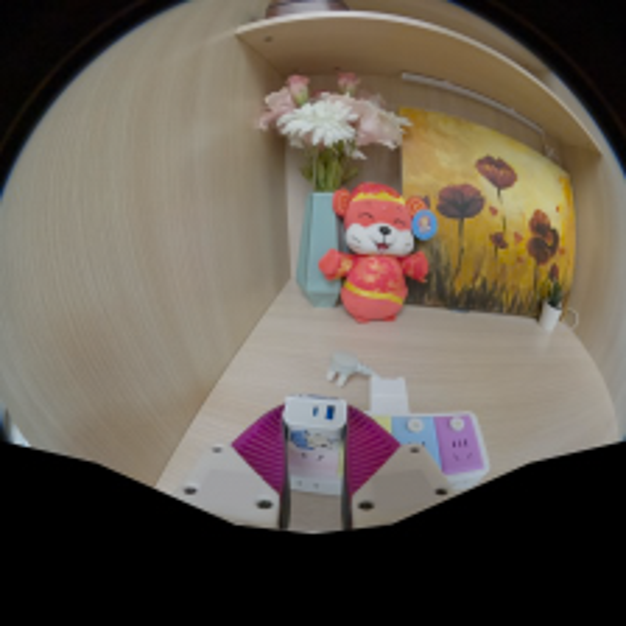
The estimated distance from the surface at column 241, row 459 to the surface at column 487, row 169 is 21.7 inches.
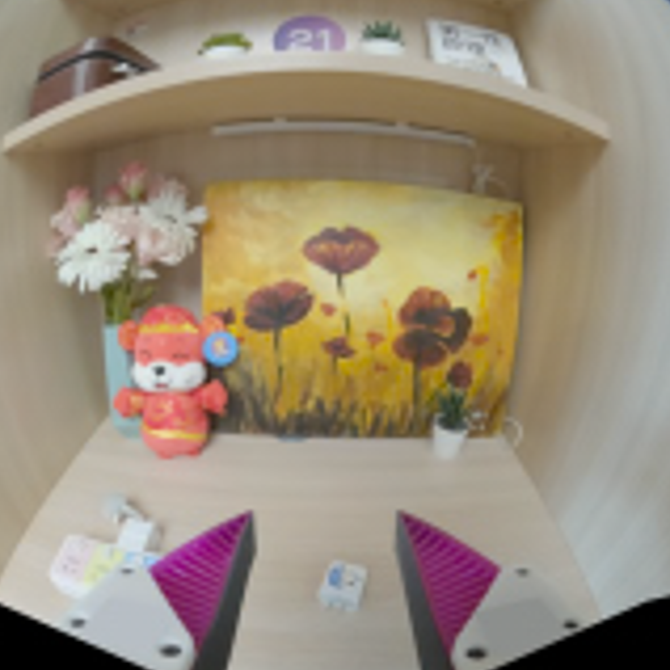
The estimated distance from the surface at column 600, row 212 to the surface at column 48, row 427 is 32.4 inches.
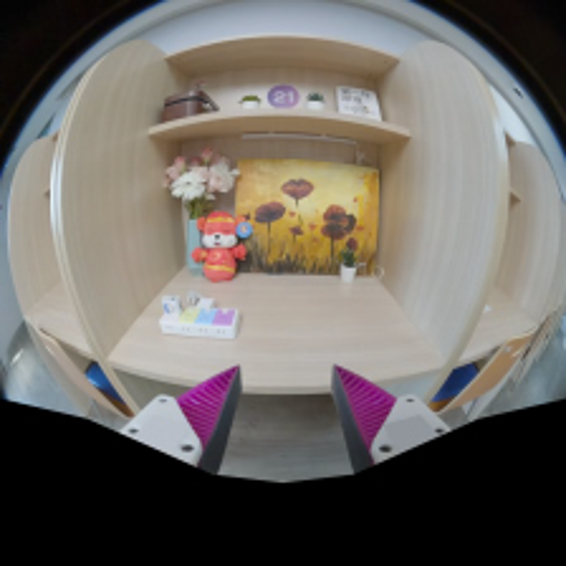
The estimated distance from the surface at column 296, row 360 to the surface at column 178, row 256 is 24.4 inches.
